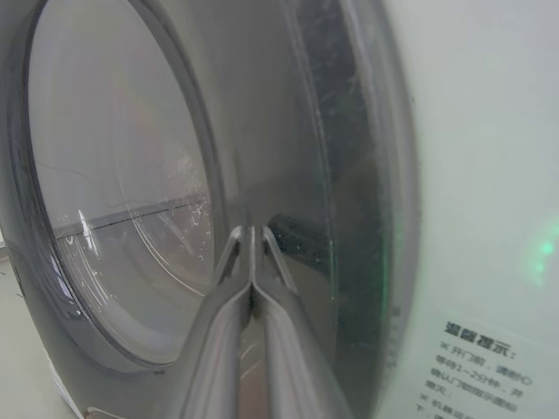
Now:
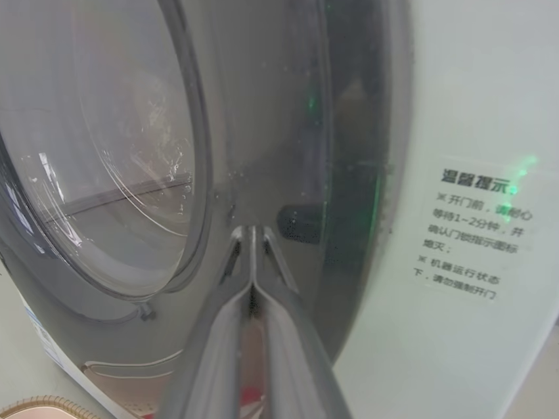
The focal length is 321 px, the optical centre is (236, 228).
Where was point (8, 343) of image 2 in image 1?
[23, 366]
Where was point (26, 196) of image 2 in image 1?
[52, 237]
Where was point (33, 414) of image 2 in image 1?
out of view
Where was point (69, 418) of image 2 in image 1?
out of view
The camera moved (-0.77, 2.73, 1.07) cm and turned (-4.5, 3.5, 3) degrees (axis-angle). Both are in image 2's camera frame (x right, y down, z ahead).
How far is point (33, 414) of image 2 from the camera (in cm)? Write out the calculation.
Match in image 1: out of view, so can't triangulate
Depth by eye ≈ 36.2 cm
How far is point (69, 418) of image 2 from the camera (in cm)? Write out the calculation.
Match in image 1: out of view, so can't triangulate
Depth by eye ≈ 35.5 cm
